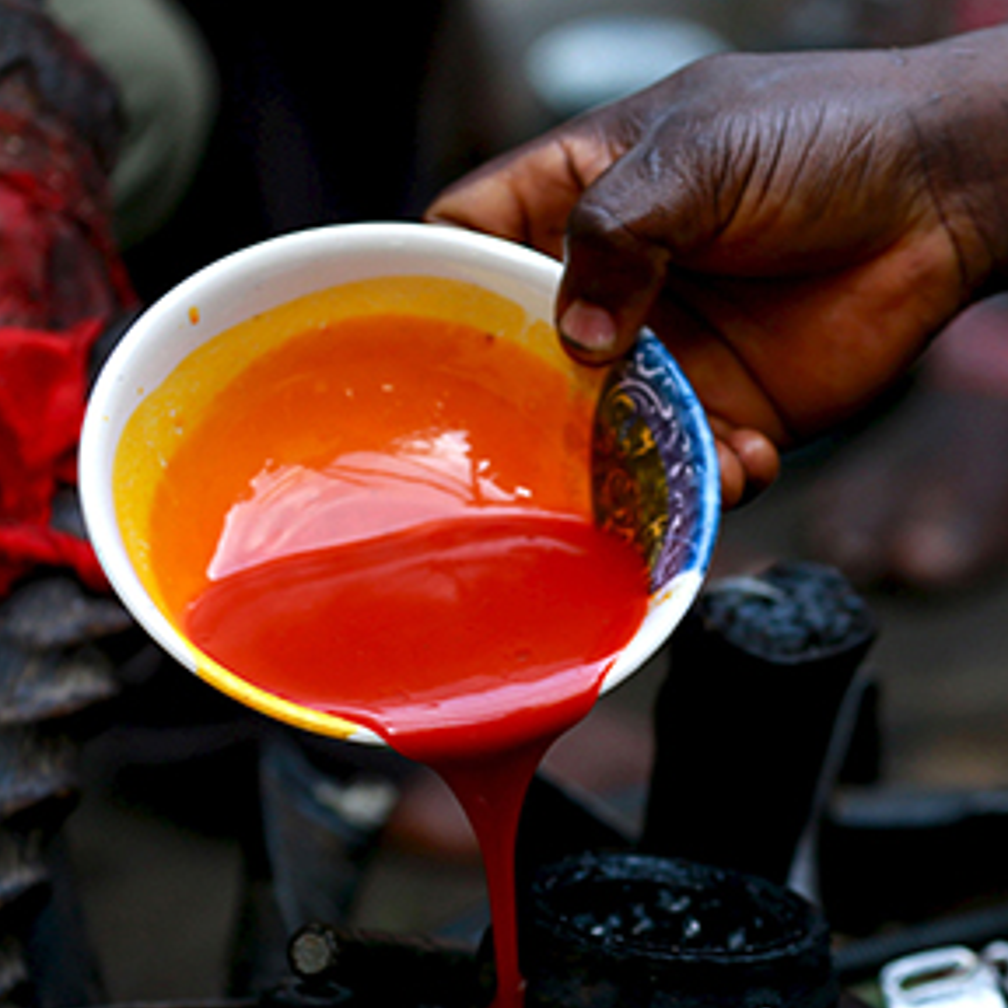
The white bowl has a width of 13.4 cm.
